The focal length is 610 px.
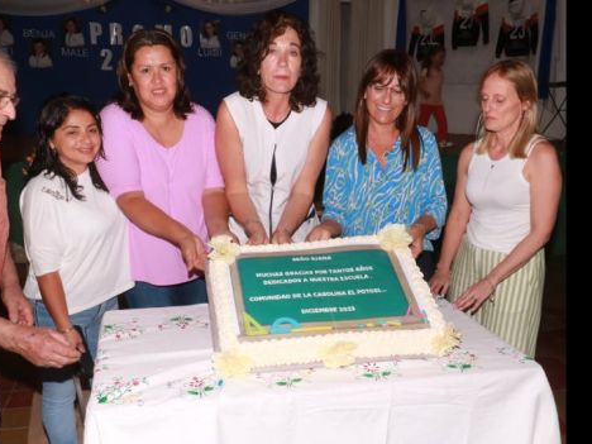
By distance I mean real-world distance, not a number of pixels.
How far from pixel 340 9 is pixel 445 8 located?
2173mm

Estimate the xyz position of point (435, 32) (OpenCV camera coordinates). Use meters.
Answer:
(2.22, -3.04, 10.10)

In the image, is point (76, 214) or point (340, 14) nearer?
point (76, 214)

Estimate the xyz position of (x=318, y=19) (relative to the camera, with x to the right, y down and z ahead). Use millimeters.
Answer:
(375, -3487, 10658)

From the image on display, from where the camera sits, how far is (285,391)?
1.54 meters

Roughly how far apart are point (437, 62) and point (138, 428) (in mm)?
8632

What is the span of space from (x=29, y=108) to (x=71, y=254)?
7.97 meters

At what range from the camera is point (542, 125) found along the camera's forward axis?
8.42m

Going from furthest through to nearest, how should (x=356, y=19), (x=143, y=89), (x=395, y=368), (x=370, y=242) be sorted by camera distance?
(x=356, y=19) → (x=143, y=89) → (x=370, y=242) → (x=395, y=368)

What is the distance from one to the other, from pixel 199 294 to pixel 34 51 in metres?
7.85

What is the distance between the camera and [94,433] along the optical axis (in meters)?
1.42

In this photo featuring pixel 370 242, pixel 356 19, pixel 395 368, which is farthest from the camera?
pixel 356 19

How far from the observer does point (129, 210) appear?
2359mm

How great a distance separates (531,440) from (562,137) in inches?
289

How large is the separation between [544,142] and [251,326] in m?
1.51

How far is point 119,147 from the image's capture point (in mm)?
2393

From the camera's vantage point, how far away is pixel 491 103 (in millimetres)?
2498

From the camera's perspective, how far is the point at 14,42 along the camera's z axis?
8922 mm

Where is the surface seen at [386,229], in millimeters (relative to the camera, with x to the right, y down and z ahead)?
(285, 24, 1985)

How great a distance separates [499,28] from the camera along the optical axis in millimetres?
8762

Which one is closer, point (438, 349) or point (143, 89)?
point (438, 349)

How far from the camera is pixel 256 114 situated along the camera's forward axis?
2.57 m
